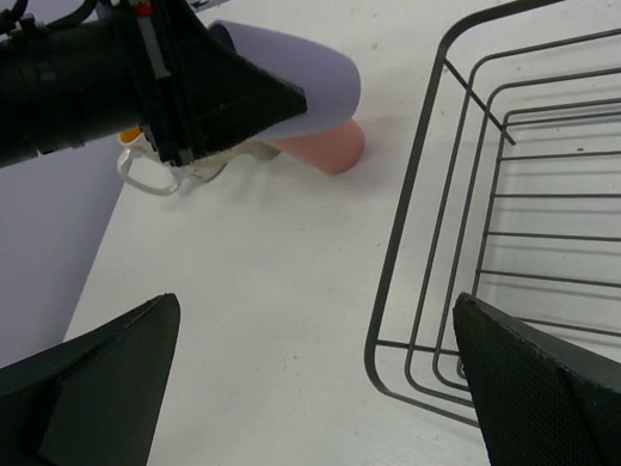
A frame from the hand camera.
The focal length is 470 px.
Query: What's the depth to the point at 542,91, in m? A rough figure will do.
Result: about 0.38 m
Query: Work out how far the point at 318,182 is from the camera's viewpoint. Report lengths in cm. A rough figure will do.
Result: about 51 cm
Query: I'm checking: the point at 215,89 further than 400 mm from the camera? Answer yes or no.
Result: no
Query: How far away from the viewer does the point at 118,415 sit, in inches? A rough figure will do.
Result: about 4 in
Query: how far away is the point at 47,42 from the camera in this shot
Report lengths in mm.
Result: about 217 mm
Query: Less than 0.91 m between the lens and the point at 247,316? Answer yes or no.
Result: yes
